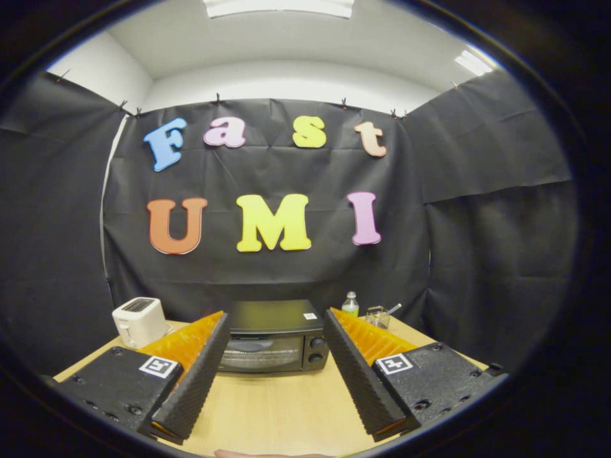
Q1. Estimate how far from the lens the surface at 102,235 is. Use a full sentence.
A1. Relative to the camera, the surface at 102,235 sits at a depth of 0.706 m.

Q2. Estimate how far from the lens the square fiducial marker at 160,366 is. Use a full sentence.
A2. Relative to the camera, the square fiducial marker at 160,366 sits at a depth of 0.049 m.

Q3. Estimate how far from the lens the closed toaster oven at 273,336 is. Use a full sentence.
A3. Relative to the camera, the closed toaster oven at 273,336 sits at a depth of 0.391 m.

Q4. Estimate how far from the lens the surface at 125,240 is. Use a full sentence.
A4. Relative to the camera, the surface at 125,240 sits at a depth of 0.755 m.

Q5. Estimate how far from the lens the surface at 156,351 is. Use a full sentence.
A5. Relative to the camera, the surface at 156,351 sits at a depth of 0.064 m.

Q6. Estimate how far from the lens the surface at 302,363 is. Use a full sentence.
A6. Relative to the camera, the surface at 302,363 sits at a depth of 0.407 m.

